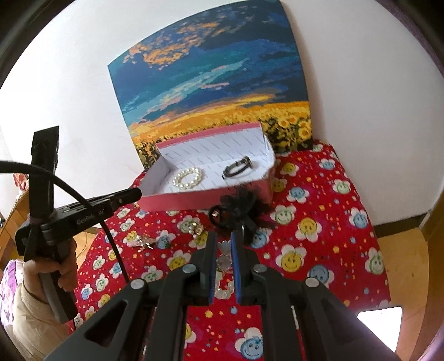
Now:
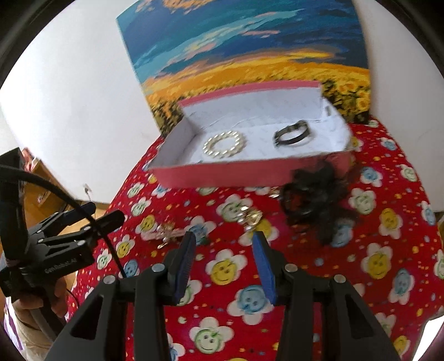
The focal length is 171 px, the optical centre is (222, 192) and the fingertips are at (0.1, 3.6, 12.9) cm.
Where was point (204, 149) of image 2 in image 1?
[173, 182]
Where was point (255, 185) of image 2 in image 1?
[204, 207]
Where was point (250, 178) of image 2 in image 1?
[202, 203]
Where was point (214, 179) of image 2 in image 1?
[178, 204]
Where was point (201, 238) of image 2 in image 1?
[165, 244]
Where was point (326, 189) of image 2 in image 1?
[239, 207]
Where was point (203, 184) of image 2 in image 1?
[170, 208]
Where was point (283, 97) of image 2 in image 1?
[233, 138]
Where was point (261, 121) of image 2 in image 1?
[218, 158]
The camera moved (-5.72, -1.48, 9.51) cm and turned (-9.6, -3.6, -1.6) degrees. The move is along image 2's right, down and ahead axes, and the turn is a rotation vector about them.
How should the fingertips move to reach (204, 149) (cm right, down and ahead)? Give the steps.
In image 1: (173, 182)
Lens distortion: small
With the camera's turn undone = (173, 182) rotated by (9.6, 3.6, 1.6) degrees = (184, 152)
Parallax in x = 184 − 204 = -20 px
Pixels from centre = 184 − 222 = -38 px
Depth = (focal length × move right − pixels from centre × move ahead) / parallax = (171 × (-5.72) − (-38) × 9.51) / (-20) = (-978.12 − (-361.38)) / (-20) = -616.74 / (-20) = 30.8 cm
Right of the camera ≈ -3.5 cm
Down from the camera ≈ -7.9 cm
Offset = (right, down, depth) − fingertips = (-3.5, -7.9, 30.8) − (0.1, 3.6, 12.9) = (-3.6, -11.5, 17.9) cm
Would the fingertips close on that exact spot? no
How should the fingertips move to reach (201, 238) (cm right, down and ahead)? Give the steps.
In image 1: (165, 244)
Lens distortion: too large to triangulate
Depth by eye ≈ 19.5 cm
Right of the camera ≈ -2.5 cm
Down from the camera ≈ 5.5 cm
Offset = (right, down, depth) − fingertips = (-2.5, 5.5, 19.5) − (0.1, 3.6, 12.9) = (-2.6, 1.9, 6.6) cm
Would the fingertips close on that exact spot? no
